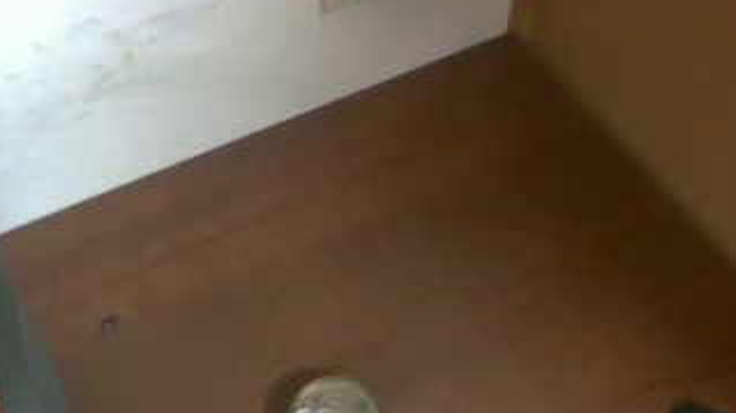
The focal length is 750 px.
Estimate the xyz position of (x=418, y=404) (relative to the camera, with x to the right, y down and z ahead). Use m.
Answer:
(0.039, 0.162, 0.634)

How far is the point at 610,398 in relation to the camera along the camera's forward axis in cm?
64.0

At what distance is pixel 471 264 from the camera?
70.8 cm

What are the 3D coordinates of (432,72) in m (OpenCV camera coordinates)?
(0.069, -0.150, 0.841)

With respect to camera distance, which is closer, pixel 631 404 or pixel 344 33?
pixel 631 404

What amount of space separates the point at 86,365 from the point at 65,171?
0.19 meters

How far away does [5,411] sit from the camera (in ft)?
1.14

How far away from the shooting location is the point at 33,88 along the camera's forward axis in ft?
2.01

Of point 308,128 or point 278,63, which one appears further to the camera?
point 308,128

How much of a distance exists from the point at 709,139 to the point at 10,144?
61.6cm

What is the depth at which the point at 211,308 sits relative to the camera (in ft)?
2.23

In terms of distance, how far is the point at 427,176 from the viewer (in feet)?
2.50

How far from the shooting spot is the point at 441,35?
0.83 meters

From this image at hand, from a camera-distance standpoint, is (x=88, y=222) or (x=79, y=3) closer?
(x=79, y=3)

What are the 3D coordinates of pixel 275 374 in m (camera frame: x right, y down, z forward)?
(-0.081, 0.144, 0.647)

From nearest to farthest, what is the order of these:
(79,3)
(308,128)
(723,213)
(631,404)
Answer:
(79,3), (631,404), (723,213), (308,128)

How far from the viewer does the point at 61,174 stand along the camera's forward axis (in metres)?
0.70

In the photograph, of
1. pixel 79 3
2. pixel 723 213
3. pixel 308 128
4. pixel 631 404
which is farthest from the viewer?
pixel 308 128

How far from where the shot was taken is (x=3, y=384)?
0.36 m

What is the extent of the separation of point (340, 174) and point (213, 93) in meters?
0.15

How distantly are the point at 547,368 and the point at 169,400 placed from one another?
320 mm

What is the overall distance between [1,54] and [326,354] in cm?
37.0

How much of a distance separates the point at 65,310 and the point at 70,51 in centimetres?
24.3
